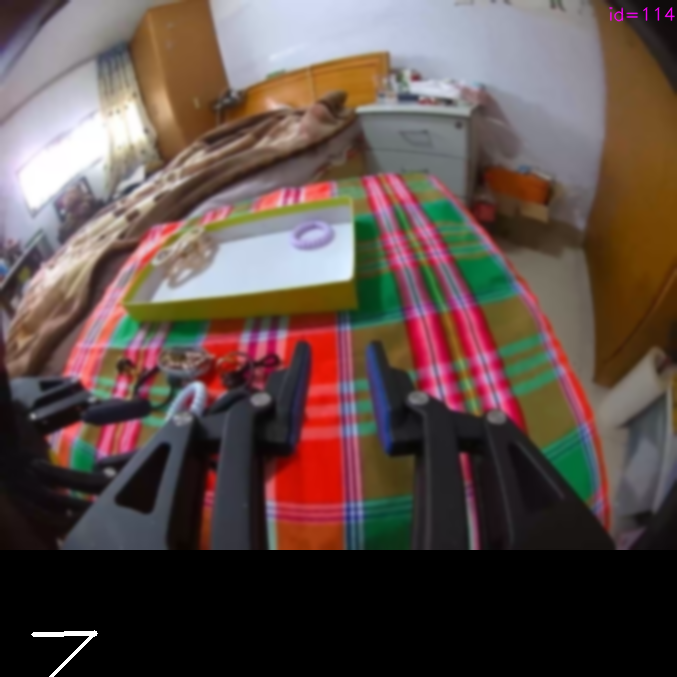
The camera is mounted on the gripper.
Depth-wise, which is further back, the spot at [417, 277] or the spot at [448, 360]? the spot at [417, 277]
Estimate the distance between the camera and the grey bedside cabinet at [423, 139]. 0.731 m
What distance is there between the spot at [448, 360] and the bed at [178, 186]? 0.728 m
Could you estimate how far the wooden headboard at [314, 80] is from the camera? 1.139 m
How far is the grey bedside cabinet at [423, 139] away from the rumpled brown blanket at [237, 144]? 0.792 m
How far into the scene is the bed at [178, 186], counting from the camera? 0.578 m
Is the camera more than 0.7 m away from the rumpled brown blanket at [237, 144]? yes
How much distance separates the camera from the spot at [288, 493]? 0.118 m
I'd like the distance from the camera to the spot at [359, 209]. 0.341 m
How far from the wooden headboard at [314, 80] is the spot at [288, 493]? 1.636 m
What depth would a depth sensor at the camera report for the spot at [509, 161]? 0.799 m
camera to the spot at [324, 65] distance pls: 1.043 m
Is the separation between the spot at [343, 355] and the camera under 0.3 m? yes
